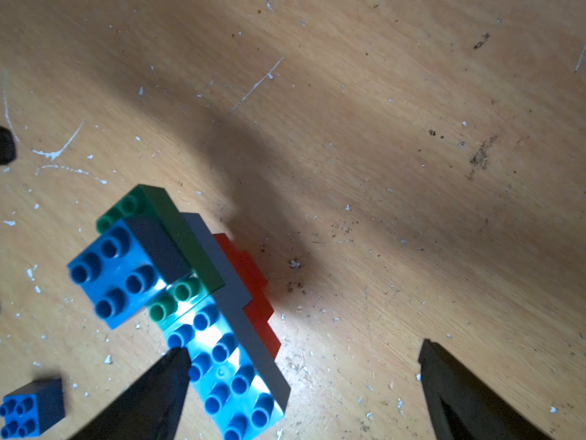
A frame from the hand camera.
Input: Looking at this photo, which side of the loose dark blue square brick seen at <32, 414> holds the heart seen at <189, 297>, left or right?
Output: Right.
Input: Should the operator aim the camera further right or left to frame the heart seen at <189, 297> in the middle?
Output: Left.
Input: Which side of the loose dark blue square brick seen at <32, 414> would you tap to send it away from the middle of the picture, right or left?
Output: Right.
